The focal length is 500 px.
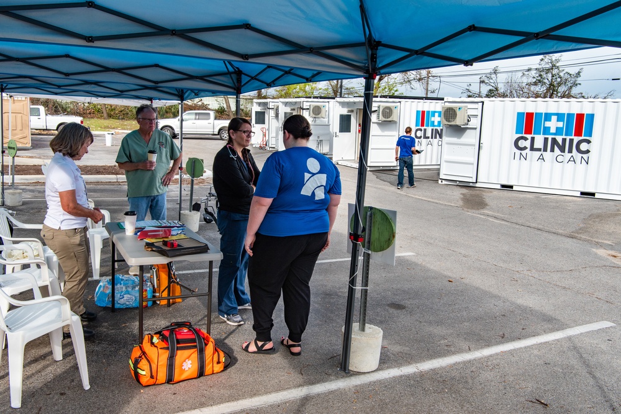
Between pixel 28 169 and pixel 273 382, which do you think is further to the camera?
pixel 28 169

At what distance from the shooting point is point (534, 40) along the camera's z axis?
321cm

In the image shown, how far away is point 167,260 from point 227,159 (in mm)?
1050

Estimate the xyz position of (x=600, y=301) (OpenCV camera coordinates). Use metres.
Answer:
(3.30, 1.08, 5.75)

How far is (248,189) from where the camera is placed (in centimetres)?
423

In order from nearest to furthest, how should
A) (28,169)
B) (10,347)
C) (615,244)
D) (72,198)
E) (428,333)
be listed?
(10,347), (72,198), (428,333), (615,244), (28,169)

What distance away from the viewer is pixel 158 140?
18.6 feet

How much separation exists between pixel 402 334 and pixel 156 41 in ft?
10.5

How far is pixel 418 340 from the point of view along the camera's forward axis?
445cm

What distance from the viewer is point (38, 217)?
341 inches

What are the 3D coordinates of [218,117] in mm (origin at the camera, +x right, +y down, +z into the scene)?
(-7135, -6919, 39031)

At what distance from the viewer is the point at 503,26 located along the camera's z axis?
3250mm

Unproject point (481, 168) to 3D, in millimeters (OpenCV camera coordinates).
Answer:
(5000, -1125, 14742)

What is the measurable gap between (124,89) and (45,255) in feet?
13.6

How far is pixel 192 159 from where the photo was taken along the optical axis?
7879mm

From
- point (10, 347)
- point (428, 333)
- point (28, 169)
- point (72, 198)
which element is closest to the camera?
point (10, 347)

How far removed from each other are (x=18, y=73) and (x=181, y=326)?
4.38 meters

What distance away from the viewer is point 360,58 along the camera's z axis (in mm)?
3939

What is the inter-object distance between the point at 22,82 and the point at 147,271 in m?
3.86

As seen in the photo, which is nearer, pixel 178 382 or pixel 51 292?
pixel 178 382

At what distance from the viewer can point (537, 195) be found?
1362 centimetres

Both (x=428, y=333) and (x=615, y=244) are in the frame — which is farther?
(x=615, y=244)

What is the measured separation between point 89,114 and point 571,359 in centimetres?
4277
